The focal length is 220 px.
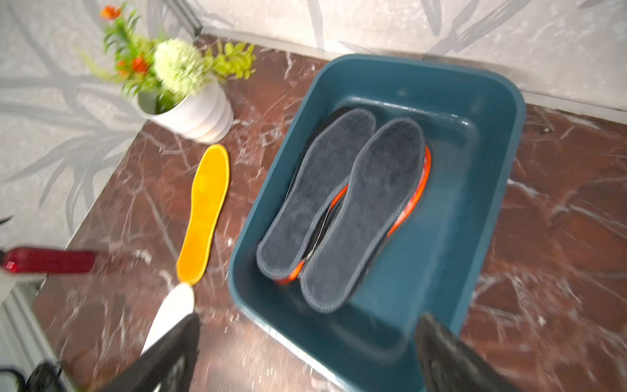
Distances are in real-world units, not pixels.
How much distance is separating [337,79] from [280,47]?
208 millimetres

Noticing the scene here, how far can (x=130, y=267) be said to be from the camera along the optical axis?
0.42 m

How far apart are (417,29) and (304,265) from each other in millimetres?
356

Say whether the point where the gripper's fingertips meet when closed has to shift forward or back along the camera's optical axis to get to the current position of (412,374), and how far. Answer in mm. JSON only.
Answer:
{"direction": "forward", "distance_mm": 125}

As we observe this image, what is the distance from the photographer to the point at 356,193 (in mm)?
285

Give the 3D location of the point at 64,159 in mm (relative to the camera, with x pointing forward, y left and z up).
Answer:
(497, 545, 80)

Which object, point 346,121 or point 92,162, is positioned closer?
point 346,121

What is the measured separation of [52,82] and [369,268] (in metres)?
0.68

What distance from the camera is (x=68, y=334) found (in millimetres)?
423

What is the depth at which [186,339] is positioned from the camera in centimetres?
8.4

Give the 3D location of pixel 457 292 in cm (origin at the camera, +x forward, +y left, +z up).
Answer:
(21.1, -14.5, -8.5)

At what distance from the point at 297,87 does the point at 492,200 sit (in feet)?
1.13

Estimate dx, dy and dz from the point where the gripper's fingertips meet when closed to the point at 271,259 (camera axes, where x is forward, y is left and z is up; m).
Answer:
(0.198, 0.047, -0.026)

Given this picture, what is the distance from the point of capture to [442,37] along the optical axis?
1.029ft

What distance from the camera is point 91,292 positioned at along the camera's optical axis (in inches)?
17.15

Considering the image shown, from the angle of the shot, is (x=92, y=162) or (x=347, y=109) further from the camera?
(x=92, y=162)

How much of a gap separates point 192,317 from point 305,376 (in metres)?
0.27

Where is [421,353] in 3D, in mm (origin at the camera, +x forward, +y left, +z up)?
(89, -47, -59)

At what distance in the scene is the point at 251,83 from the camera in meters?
0.46

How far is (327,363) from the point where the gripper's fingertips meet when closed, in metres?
0.17

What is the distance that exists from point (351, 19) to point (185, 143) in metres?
0.39

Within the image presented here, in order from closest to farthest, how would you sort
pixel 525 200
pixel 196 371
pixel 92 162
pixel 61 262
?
pixel 525 200, pixel 196 371, pixel 61 262, pixel 92 162

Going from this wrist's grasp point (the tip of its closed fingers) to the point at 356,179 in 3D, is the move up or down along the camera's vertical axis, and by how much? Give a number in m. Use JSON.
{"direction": "up", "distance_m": 0.073}

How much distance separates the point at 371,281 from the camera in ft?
0.95

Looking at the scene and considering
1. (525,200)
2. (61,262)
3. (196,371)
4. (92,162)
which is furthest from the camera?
(92,162)

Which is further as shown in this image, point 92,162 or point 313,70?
point 92,162

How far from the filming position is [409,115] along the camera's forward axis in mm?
324
